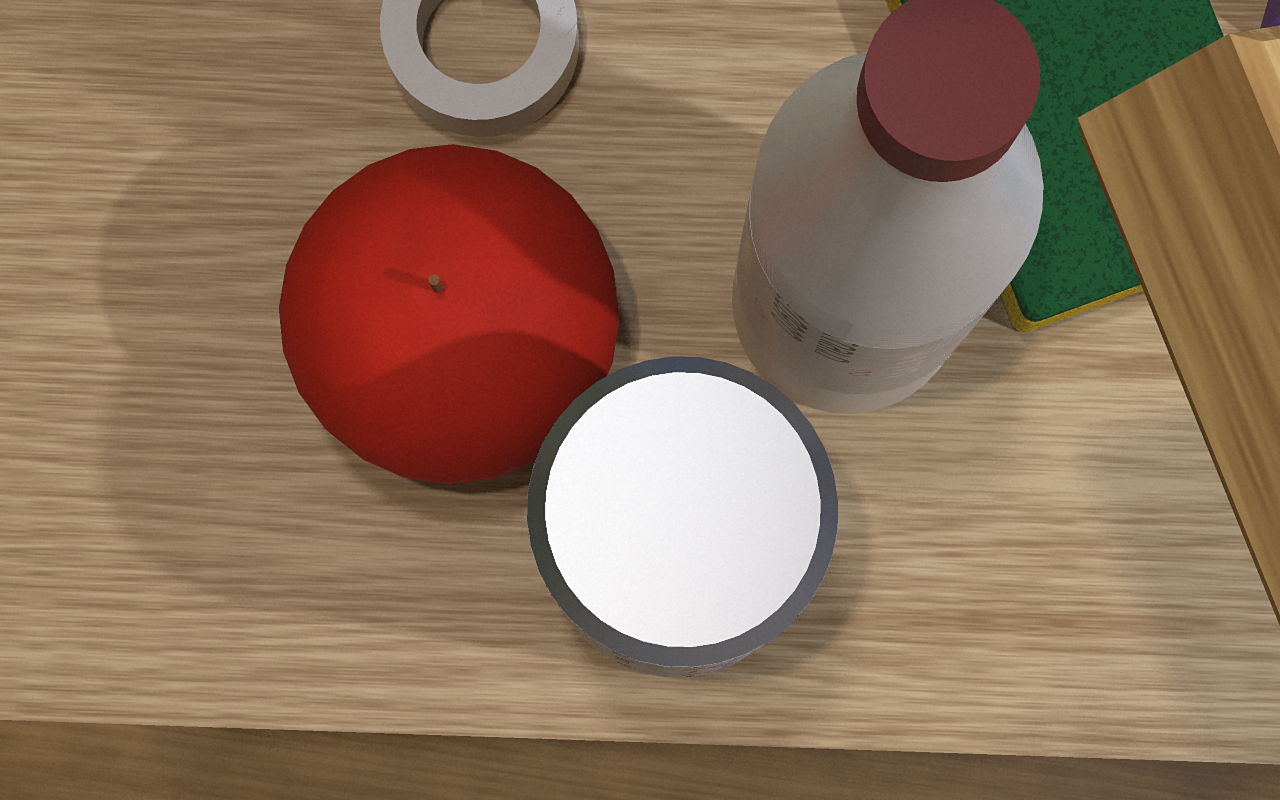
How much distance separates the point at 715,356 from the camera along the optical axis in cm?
66.3

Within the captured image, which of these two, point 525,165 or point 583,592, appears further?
point 525,165

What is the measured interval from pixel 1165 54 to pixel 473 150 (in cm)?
17.9

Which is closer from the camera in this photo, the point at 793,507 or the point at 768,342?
the point at 793,507

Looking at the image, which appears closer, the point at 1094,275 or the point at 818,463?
the point at 818,463

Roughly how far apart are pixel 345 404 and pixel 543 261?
0.189 ft

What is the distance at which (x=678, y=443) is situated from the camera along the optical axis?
0.537m

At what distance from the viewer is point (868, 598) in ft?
2.147

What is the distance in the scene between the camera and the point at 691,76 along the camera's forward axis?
672mm

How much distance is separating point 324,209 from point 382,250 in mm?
27

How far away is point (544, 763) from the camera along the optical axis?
139.6 cm

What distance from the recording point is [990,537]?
65.6 cm

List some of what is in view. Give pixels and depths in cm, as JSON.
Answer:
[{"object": "bottle", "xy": [890, 207], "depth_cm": 47.7}]

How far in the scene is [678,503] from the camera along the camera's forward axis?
1.756 ft

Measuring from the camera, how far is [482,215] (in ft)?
1.947

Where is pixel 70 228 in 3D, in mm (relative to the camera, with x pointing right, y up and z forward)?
(-149, 45, 667)

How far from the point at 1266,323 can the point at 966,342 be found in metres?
0.405

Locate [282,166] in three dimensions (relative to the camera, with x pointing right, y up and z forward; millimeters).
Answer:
(-94, 61, 669)
